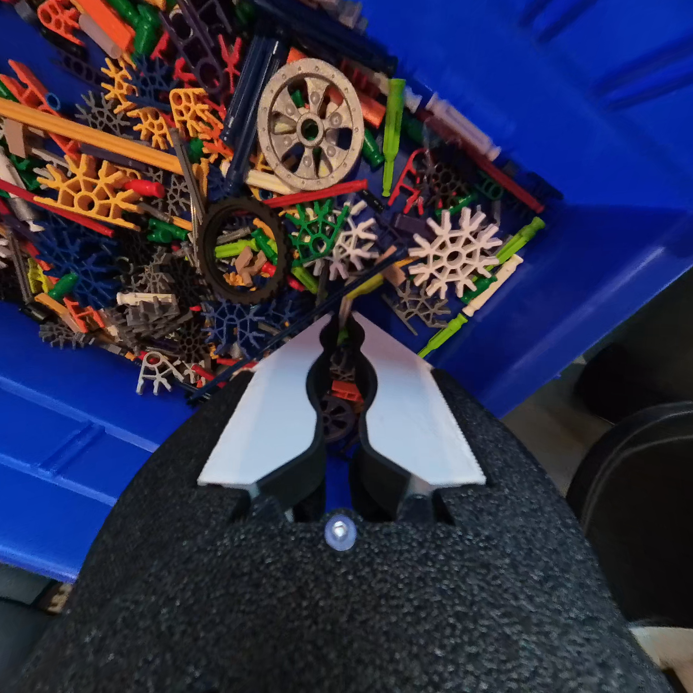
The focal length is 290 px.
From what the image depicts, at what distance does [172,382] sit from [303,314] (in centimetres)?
8.9

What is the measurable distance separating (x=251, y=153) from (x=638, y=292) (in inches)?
5.56

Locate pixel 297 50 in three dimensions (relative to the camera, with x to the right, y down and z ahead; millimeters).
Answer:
(-17, -102, 100)

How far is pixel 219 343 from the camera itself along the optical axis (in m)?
0.15

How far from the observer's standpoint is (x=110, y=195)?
4.76 inches

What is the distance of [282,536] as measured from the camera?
1.99 inches

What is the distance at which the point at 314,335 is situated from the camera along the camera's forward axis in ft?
0.37

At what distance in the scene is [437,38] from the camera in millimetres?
84

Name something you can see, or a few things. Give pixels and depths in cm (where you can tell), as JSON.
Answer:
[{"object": "grey spoked wheel", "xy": [310, 125], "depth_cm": 11.1}, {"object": "white snowflake connector", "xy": [453, 255], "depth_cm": 13.0}, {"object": "thin pale rod", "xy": [344, 308], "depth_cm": 13.5}, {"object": "thin dark blue rod", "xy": [296, 326]}, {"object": "blue bin", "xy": [562, 112], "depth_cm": 8.1}, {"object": "black tyre ring", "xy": [243, 250]}]

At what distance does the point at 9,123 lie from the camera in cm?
11.6

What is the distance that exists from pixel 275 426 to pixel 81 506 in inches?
4.11

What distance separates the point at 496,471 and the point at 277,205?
120mm

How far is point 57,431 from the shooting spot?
0.13 metres

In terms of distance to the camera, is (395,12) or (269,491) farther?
(395,12)

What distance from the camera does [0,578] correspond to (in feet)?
0.92

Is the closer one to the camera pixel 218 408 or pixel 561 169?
pixel 218 408

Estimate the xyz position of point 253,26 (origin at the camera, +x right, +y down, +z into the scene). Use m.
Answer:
(-0.032, -0.110, 0.100)

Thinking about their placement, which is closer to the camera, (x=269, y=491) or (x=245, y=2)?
(x=269, y=491)
